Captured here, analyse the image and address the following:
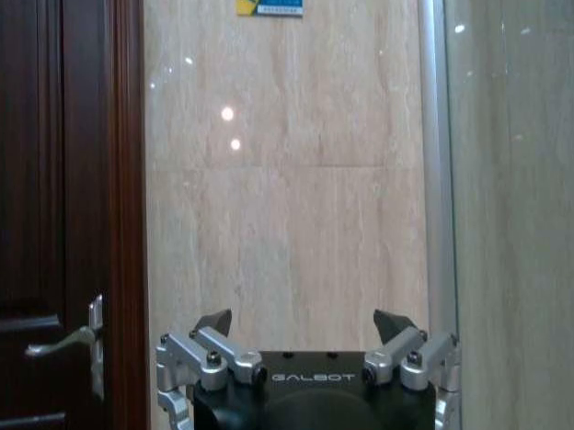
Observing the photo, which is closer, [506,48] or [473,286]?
[473,286]

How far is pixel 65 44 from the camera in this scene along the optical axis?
0.58m

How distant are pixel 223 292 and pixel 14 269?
0.41 metres

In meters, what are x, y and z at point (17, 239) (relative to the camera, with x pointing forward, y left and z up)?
(0.557, 0.506, -0.035)

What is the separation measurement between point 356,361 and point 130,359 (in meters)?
0.44

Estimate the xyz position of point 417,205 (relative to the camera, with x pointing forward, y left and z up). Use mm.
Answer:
(539, -238, 14)

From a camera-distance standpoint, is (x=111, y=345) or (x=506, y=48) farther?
(x=506, y=48)

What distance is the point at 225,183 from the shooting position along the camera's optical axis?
50.8 centimetres

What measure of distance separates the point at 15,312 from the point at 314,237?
1.857 feet

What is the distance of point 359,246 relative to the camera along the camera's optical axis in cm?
52.4

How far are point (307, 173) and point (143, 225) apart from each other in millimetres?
279

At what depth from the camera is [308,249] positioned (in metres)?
0.52

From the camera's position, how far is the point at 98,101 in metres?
0.58

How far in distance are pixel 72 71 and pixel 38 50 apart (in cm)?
6.9

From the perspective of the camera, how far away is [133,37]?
488mm

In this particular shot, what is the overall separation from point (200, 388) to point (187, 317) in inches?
15.68

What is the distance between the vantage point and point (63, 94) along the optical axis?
0.58m

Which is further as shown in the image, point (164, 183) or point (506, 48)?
point (506, 48)

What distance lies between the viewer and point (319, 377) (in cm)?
12.2

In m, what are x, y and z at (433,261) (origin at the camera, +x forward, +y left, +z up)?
(0.520, -0.259, -0.061)

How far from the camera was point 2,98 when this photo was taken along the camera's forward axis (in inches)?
22.30
